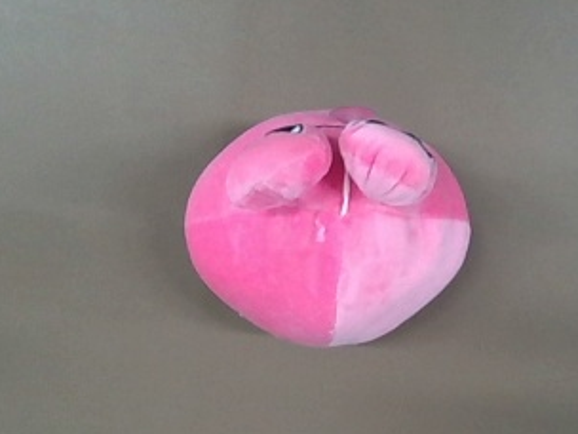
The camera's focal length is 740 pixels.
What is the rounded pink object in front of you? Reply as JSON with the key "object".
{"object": "plush toy"}
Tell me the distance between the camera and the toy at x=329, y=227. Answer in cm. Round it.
42
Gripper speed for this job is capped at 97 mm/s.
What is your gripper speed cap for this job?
97 mm/s
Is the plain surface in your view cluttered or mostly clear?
Mostly clear.
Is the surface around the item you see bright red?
No, it's a dull grey-brown.
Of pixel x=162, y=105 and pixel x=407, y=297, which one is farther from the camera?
pixel x=162, y=105
